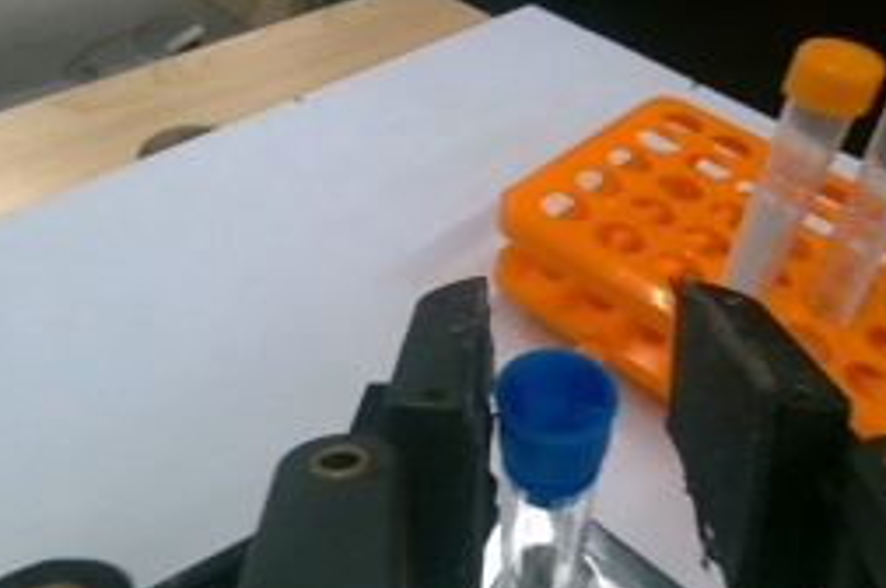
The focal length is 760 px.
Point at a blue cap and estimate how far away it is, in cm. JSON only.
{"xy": [558, 390], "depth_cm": 9.1}
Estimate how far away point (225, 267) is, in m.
0.29
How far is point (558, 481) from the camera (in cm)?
8.8
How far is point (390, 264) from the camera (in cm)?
30.1
